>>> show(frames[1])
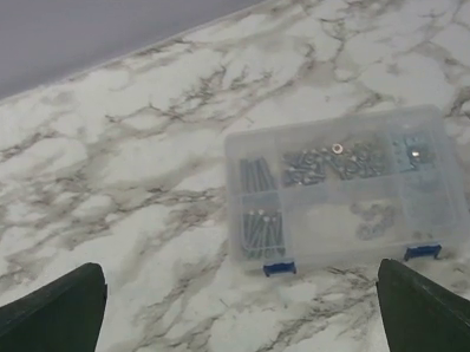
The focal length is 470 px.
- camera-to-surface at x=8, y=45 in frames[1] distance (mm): 552
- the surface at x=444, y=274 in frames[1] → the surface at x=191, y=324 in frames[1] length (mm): 226
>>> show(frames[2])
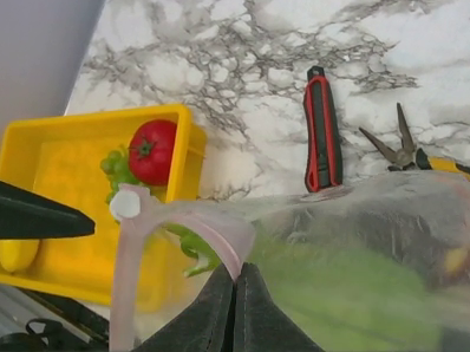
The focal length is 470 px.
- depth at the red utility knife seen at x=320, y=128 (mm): 503
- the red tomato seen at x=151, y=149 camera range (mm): 561
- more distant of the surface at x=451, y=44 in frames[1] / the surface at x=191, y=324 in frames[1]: surface at x=451, y=44 in frames[1]
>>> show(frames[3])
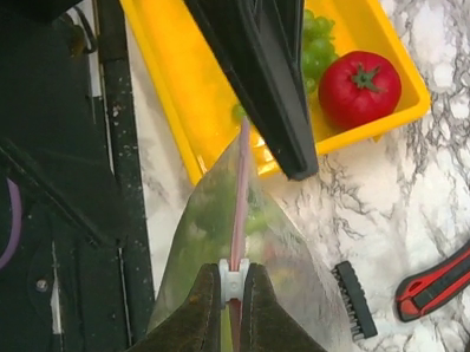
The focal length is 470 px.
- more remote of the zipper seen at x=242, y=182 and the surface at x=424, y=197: surface at x=424, y=197
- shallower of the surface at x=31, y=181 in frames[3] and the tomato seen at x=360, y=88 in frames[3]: surface at x=31, y=181 in frames[3]
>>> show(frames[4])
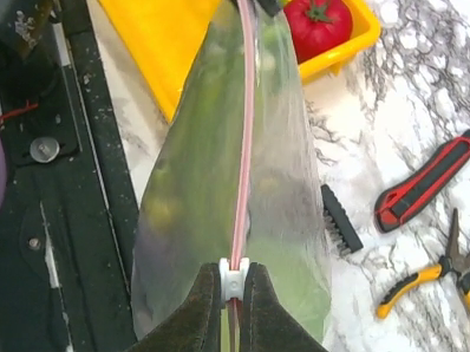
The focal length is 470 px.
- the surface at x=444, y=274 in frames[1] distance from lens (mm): 385
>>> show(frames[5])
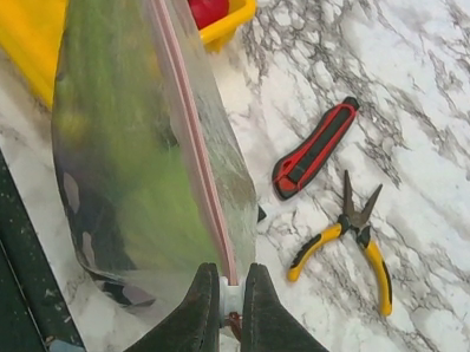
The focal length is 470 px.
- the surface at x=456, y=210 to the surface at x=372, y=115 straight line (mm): 153
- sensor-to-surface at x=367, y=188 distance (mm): 526
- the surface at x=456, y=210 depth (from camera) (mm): 539
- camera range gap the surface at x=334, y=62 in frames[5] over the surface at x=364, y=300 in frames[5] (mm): 116
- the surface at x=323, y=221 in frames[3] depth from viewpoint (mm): 475
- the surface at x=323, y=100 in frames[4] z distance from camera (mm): 533
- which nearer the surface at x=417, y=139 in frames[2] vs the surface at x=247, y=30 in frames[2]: surface at x=417, y=139 in frames[2]
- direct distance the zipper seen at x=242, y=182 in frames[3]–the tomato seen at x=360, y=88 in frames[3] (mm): 332
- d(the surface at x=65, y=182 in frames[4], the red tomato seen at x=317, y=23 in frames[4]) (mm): 310
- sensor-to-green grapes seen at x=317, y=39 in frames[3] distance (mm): 489
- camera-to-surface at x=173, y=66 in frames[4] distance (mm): 542
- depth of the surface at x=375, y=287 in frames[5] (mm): 480
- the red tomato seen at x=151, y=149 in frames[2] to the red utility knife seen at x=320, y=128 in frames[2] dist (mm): 201
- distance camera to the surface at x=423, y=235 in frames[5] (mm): 517
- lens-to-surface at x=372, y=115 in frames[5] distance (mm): 568
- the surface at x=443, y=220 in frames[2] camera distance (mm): 381
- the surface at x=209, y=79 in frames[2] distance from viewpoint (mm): 630
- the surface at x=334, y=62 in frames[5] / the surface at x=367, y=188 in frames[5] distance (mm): 170
